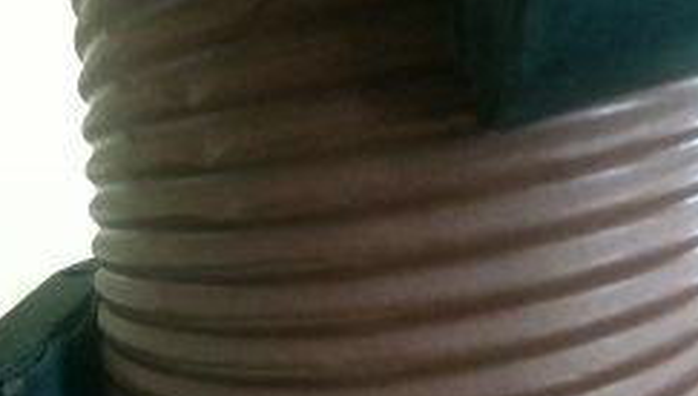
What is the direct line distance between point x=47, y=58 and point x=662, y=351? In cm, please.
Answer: 25.3
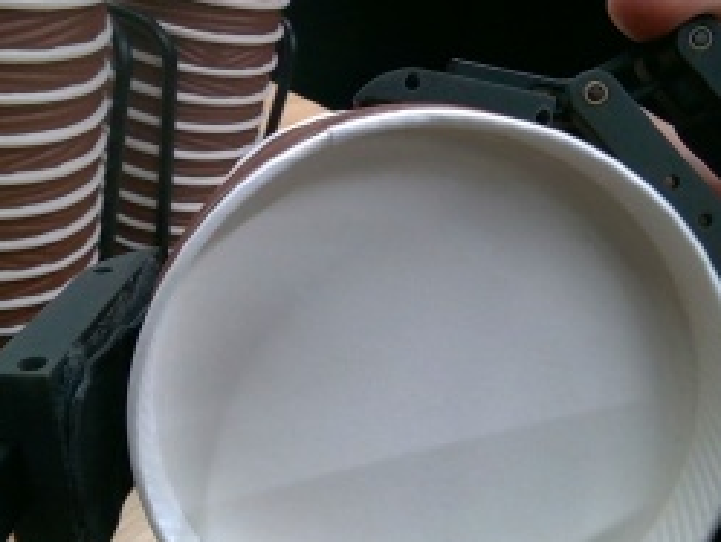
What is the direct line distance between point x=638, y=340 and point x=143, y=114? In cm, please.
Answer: 25.3
